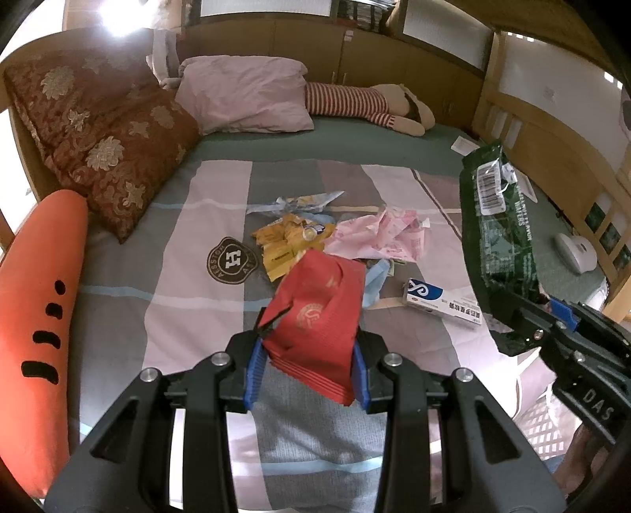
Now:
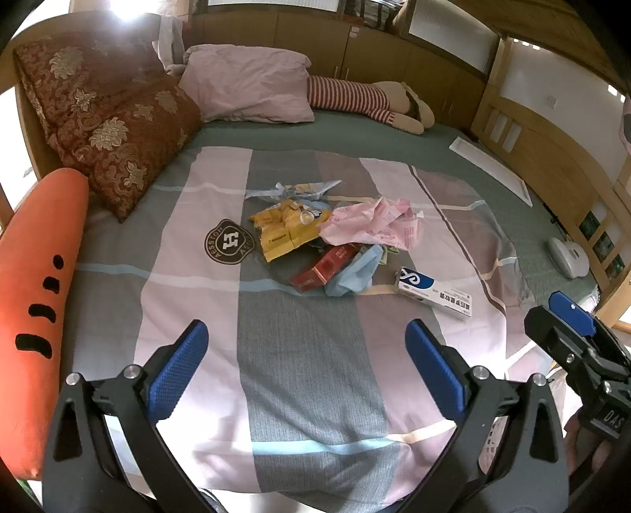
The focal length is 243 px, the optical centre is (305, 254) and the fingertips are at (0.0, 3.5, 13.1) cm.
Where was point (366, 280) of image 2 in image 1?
[374, 294]
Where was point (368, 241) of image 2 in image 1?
[374, 256]
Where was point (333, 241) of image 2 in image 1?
[338, 257]
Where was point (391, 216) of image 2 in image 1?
[396, 229]
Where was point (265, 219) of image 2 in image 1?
[267, 235]
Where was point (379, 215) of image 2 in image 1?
[384, 229]
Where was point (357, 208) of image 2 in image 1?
[362, 222]
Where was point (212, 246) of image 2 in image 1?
[214, 265]
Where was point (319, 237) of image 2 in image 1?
[323, 253]
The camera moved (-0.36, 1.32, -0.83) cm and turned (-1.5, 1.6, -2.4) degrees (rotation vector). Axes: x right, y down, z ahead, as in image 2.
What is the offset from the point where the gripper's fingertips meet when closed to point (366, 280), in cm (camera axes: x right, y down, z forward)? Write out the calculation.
In image 1: (374, 294)
Lens distortion: too large to triangulate
Estimated depth: about 29.3 cm
Right of the camera: about 7.6 cm
Down from the camera: about 3.2 cm
Offset = (right, down, depth) - fingertips = (7.6, 3.2, 29.3) - (0.0, 3.5, 13.1) = (7.6, -0.3, 16.2) cm
Between the fingers? no
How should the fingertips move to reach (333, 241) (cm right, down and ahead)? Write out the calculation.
In image 1: (338, 257)
Lens distortion: small
Without the rotation = (338, 257) rotated by (1.5, -1.6, 2.4) degrees = (331, 252)
Parallax in y = 252 - 241 = 11 px
Pixels from centre = 252 - 254 = -2 px
Depth = (focal length * move down - pixels from centre * move ahead) / parallax = (243 * 1.32 - (-2) * (-0.83)) / 11 = (320.76 - 1.66) / 11 = 319.1 / 11 = 29.0 cm
Right of the camera = (x - centre x) * depth / focal length = (333 - 305) * 29.0 / 243 = 3.3 cm
Down from the camera = (y - centre y) * depth / focal length = (241 - 254) * 29.0 / 243 = -1.6 cm
Offset = (right, down, depth) - fingertips = (3.3, -1.6, 29.0) - (0.0, 3.5, 13.1) = (3.3, -5.1, 15.9) cm
Between the fingers? no
